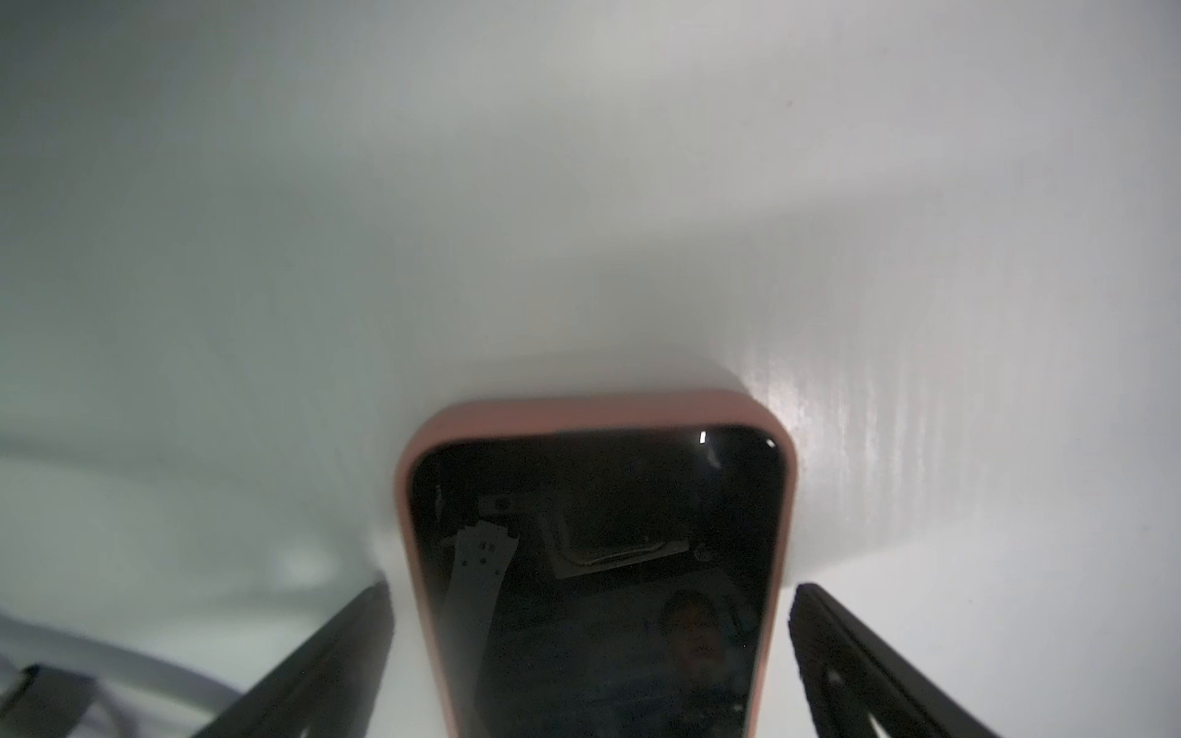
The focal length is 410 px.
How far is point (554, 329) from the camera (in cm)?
7.5
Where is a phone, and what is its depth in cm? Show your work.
Location: (596, 518)
Edges: (410, 564), (782, 564)
Size in pixels = 782 − 410 = 372 px
Actual size ≈ 7.3 cm
Depth = focal length × actual size ÷ size in pixels = 410 × 7.3 ÷ 372 = 8.0 cm
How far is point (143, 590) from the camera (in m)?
0.09
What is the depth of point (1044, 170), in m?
0.07
